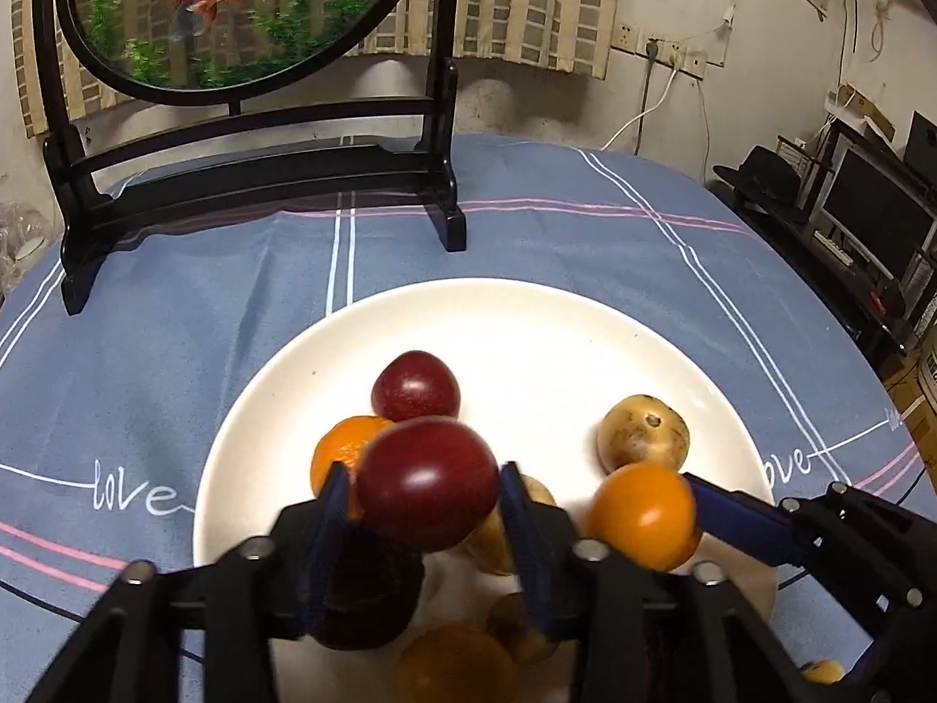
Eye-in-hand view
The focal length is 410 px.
1. Does sliding the red plum across to the dark red apple bring it closer to the camera or take it farther from the camera?
closer
2. Within the camera frame, is the white plate at (529, 328) situated up or down from the dark red apple?
up
3. if the fingers only open to 1 in, is the dark red apple narrow enough for them?
No
4. quick depth q: does the white plate at (529, 328) need to go farther from the cam or closer to the cam to get to the dark red apple?
closer
